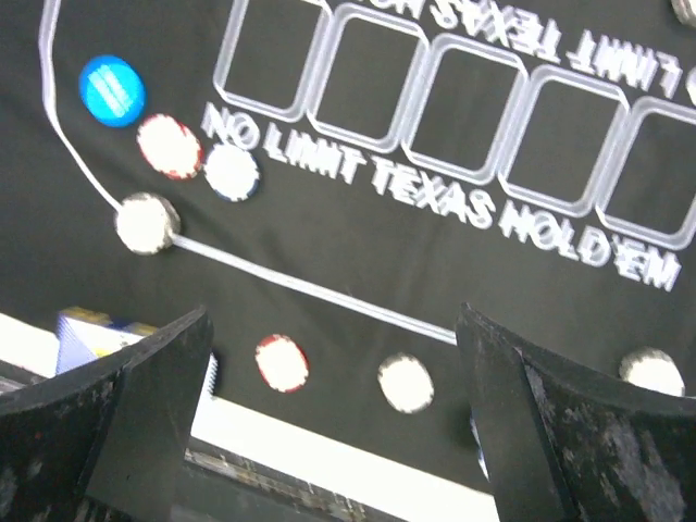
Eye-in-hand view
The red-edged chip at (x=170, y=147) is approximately 0.059 meters in width.
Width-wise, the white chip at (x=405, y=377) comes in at 0.040 meters.
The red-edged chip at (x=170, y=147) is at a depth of 0.339 meters.
